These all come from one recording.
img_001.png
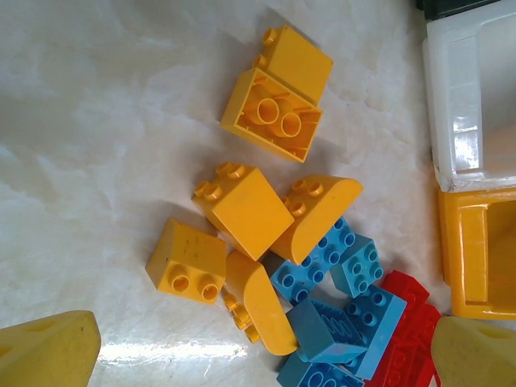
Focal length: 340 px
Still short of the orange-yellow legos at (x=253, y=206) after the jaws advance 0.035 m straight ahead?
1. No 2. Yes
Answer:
2. Yes
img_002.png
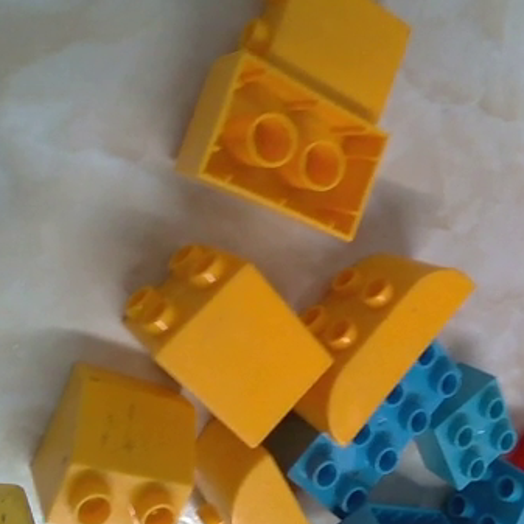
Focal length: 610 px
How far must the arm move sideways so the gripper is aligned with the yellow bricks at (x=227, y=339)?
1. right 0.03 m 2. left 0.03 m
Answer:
2. left 0.03 m
